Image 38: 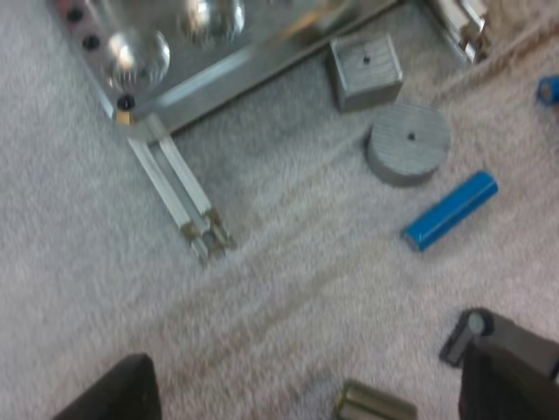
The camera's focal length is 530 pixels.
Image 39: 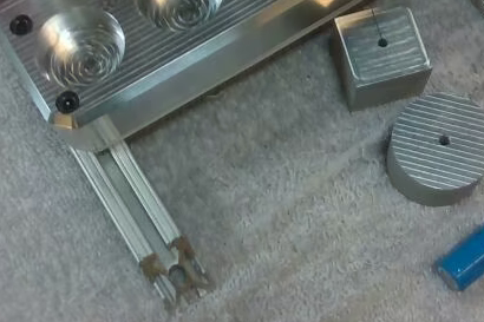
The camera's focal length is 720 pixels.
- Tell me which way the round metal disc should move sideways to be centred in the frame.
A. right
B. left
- B
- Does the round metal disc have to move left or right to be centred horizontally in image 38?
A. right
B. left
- B
